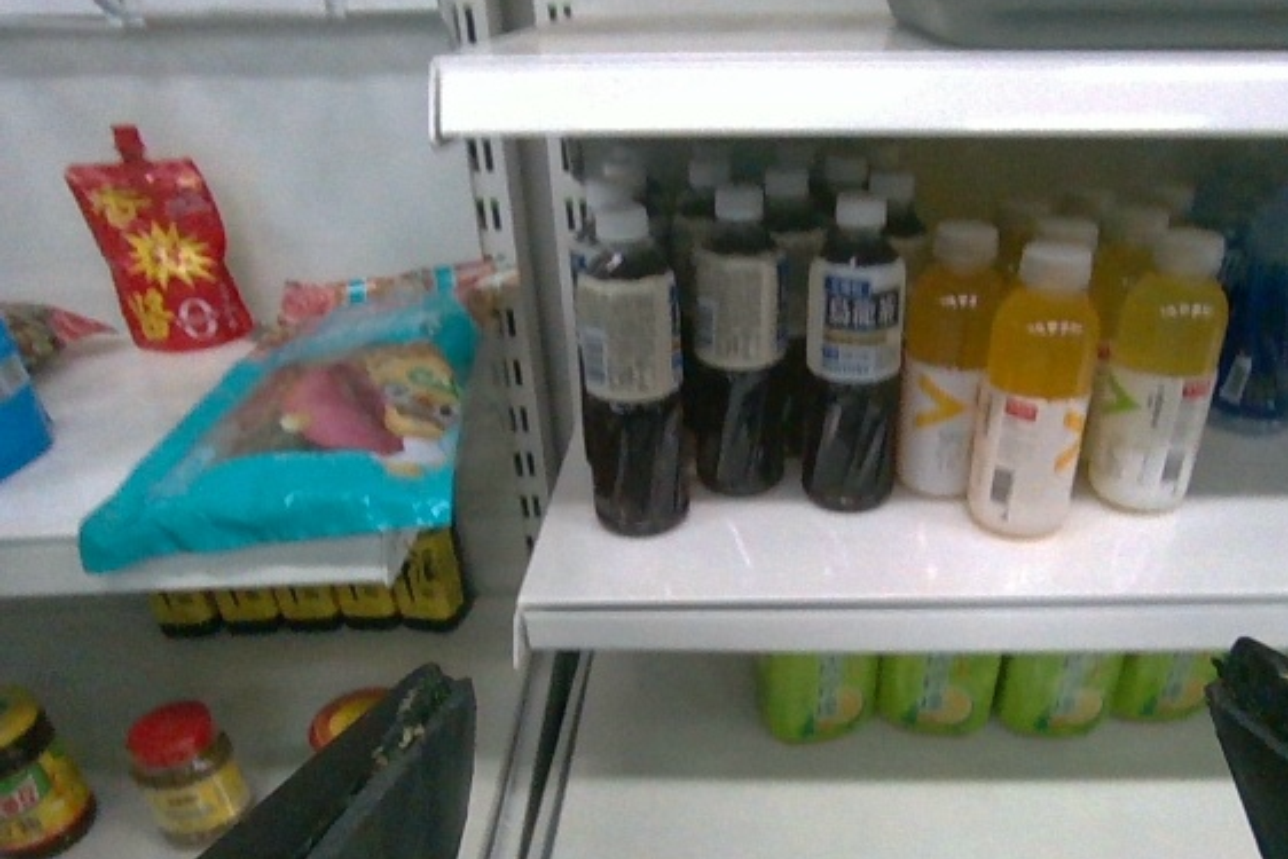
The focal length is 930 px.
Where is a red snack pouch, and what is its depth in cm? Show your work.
Location: (150, 211)
Opposite edges: (107, 260), (217, 214)
Size in pixels = √((217 - 107)² + (260 - 214)²) = 119 px
Actual size ≈ 9.1 cm
Distance from the camera = focal length × actual size / size in pixels = 930 × 9.1 / 119 = 71.1 cm
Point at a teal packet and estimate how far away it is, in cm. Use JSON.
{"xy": [328, 434], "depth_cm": 53.5}
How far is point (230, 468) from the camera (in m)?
0.511
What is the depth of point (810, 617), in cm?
55.5
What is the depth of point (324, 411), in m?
0.554
